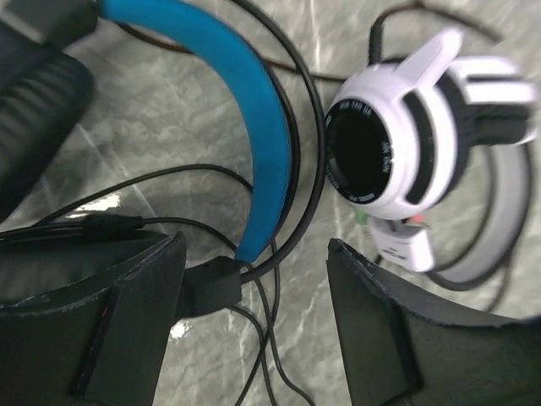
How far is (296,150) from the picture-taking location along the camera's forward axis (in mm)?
247

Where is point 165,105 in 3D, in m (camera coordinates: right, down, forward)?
(-0.071, -0.068, 0.224)

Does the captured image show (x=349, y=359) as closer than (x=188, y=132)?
Yes

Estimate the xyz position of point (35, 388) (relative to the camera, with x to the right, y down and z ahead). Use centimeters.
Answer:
(-4.4, 3.4, 6.1)

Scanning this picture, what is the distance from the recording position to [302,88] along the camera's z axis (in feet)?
0.832

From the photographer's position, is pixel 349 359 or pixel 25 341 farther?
pixel 349 359

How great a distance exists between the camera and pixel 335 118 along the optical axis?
212mm

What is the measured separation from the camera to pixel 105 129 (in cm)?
21.4

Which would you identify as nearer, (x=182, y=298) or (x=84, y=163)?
(x=182, y=298)

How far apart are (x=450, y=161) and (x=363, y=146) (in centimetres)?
4.7

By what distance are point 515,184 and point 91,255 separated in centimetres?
34.7

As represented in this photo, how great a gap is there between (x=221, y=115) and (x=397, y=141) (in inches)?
4.83

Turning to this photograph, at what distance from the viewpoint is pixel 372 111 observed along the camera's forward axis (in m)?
0.182

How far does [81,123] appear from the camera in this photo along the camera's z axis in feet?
0.688

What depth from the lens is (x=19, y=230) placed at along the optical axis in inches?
6.55

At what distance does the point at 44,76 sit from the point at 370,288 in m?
0.150

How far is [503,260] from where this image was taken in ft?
0.936
